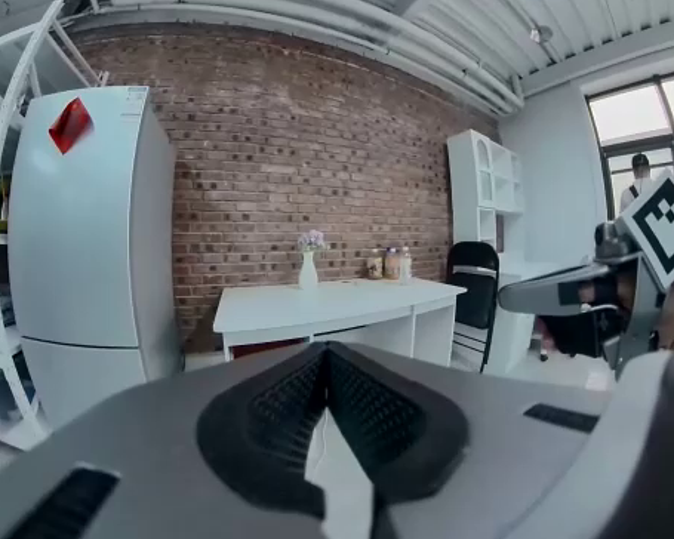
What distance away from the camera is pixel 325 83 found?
1283 mm

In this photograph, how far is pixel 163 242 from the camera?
88.9cm

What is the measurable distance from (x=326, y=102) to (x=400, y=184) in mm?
838

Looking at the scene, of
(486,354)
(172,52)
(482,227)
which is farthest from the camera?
(482,227)

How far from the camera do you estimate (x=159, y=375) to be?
0.736 metres

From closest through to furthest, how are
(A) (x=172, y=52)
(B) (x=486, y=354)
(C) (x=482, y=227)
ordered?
(A) (x=172, y=52) < (B) (x=486, y=354) < (C) (x=482, y=227)

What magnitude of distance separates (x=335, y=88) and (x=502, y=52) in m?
2.089

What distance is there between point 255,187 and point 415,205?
4.072ft

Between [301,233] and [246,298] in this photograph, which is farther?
[301,233]

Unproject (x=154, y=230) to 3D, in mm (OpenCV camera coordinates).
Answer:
(-755, -137, 761)

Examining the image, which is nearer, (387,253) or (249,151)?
(249,151)

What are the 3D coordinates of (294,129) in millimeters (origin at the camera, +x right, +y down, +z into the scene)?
(-278, -899, 1251)

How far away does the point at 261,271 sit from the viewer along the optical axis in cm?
130.2

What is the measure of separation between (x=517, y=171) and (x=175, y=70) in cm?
326.9

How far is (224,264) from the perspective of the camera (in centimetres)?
120.6

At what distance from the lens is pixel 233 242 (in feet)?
3.971

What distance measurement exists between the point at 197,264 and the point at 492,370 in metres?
2.209

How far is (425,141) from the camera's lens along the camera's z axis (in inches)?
67.51

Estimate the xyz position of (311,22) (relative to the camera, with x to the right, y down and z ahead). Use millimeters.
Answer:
(-169, -1740, 1012)

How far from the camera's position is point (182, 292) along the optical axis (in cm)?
112.9

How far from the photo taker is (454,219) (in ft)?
6.017

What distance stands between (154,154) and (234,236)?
0.622 m
